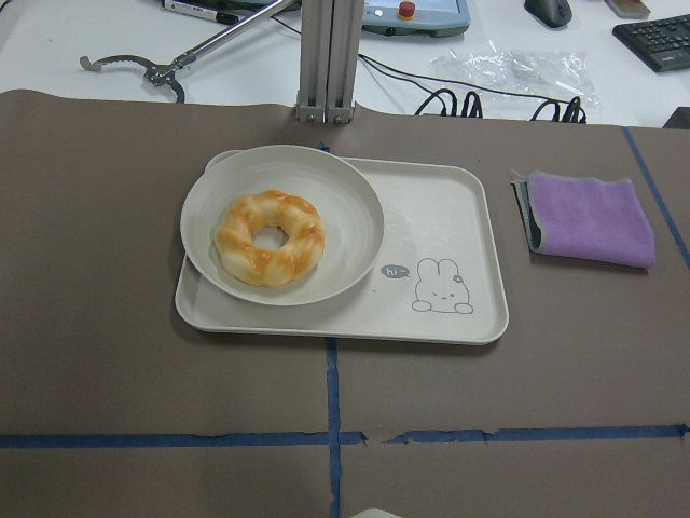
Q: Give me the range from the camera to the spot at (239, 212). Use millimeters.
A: 475 mm
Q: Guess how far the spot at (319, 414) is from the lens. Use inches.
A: 16.3 in
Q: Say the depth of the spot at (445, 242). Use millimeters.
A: 487 mm
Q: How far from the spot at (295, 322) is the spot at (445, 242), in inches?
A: 6.5 in
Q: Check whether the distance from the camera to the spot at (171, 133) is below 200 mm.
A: no
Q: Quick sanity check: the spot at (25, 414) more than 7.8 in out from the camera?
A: yes
